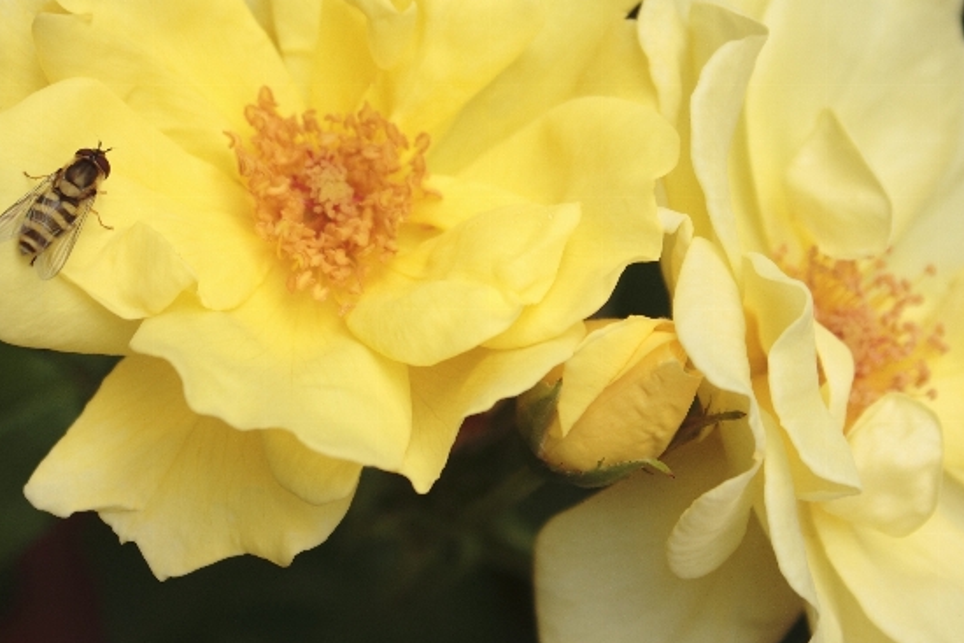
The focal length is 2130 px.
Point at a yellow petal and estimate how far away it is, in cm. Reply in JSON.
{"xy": [176, 479], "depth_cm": 21.1}
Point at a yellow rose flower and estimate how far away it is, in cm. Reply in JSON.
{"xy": [312, 186], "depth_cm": 23.2}
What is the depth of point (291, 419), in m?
0.203
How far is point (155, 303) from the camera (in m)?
0.208
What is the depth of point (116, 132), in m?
0.219
